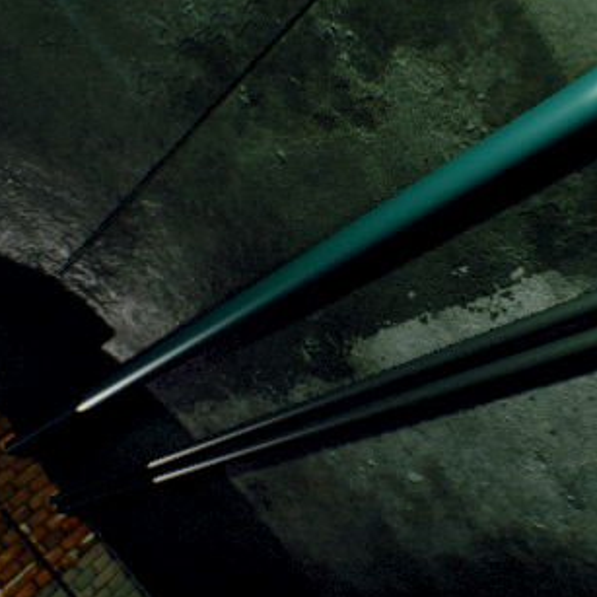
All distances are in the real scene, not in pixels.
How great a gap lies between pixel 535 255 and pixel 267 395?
1462 millimetres

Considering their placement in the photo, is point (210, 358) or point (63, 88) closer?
point (63, 88)

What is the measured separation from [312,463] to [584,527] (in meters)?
1.21

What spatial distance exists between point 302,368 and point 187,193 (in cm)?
83

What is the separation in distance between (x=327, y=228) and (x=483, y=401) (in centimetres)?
81

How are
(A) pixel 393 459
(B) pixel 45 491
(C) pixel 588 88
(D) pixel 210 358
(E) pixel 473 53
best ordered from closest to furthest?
(C) pixel 588 88 < (E) pixel 473 53 < (A) pixel 393 459 < (D) pixel 210 358 < (B) pixel 45 491

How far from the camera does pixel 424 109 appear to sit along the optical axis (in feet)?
5.54

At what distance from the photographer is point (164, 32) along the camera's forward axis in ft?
6.29

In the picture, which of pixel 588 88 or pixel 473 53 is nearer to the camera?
pixel 588 88

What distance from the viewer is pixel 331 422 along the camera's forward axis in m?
2.46

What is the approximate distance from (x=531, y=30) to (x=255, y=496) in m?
2.65

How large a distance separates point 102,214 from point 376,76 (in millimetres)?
1438

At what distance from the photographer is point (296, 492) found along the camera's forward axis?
10.1 ft

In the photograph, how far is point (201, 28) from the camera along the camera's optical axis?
1858 millimetres

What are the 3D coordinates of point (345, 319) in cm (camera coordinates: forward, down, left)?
(230, 8, -18)

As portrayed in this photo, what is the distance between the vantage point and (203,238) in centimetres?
247

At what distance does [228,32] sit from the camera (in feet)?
6.01

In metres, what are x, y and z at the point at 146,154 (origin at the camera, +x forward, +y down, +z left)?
(2.32, -0.53, 0.54)

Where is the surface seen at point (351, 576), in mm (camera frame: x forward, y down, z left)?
(3177, 1420, -278)

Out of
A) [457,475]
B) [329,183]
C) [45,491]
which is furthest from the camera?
[45,491]

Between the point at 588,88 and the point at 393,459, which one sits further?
the point at 393,459

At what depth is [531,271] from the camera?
177cm

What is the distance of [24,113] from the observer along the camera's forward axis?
2.38 metres
